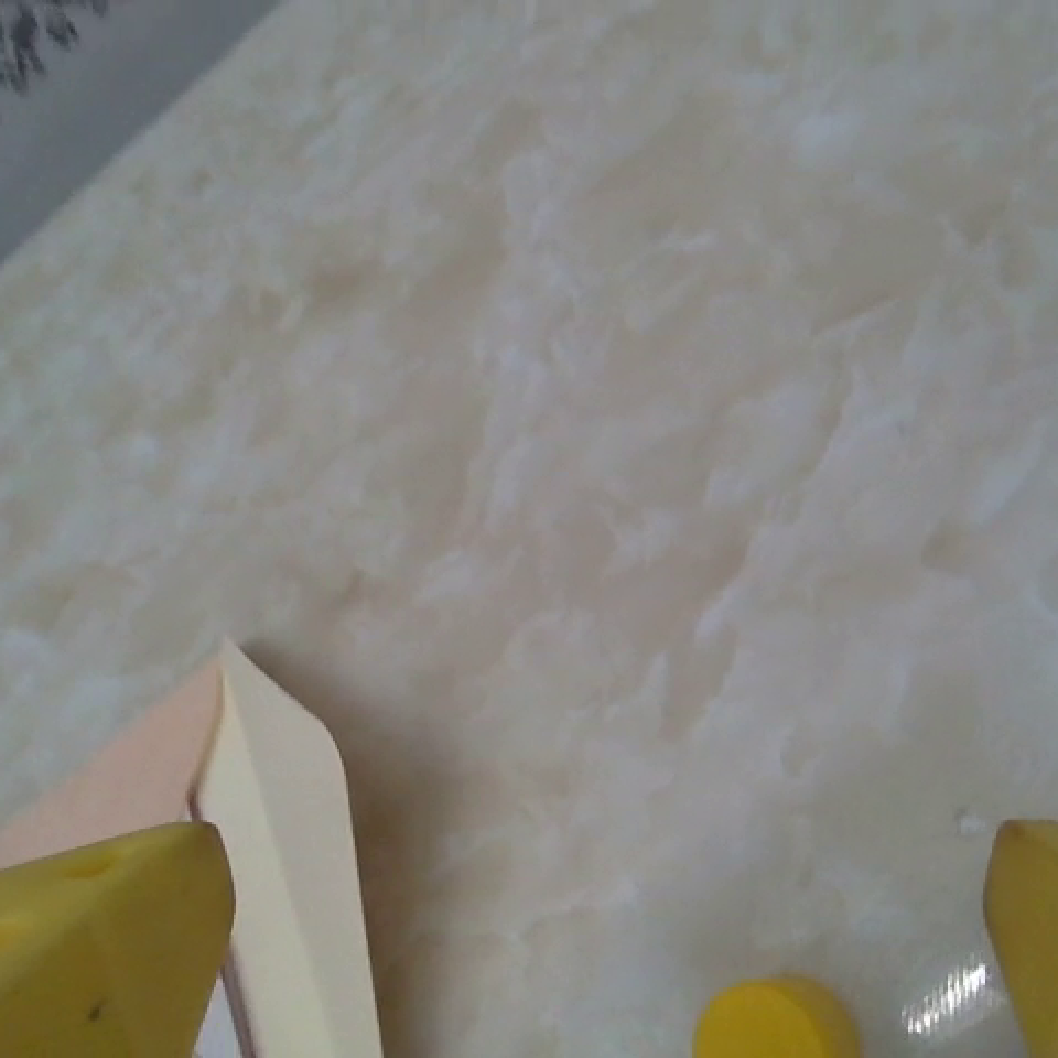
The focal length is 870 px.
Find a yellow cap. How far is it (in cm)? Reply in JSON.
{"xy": [783, 1015], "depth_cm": 15.1}
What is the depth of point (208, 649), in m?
0.278
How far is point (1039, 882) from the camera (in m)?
0.084
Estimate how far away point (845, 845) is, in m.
0.176
